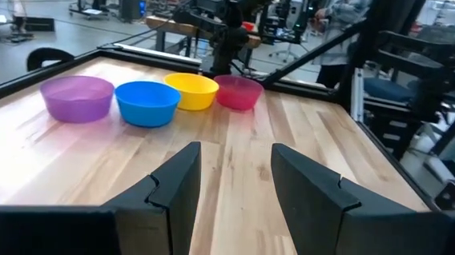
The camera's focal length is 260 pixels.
(1) The blue bowl at [148, 99]: how wide (inches)? A rough figure will do. Tell me briefly.
Solution: 4 in or so.
